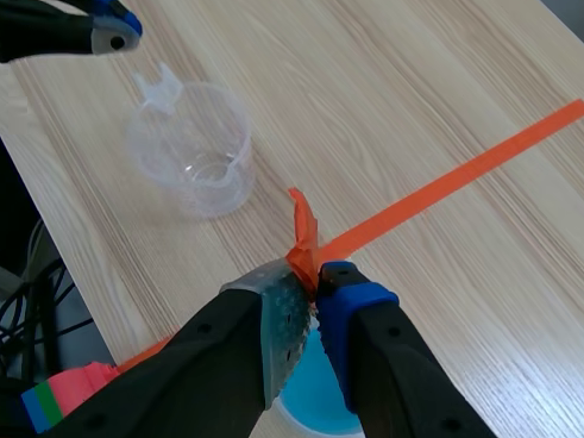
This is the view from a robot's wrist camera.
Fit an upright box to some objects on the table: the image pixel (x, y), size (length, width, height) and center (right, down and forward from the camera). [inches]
1. clear plastic cup: [193, 139], [4.4, 3.7, 3.5], [-3.0, -2.2, 16.7] in

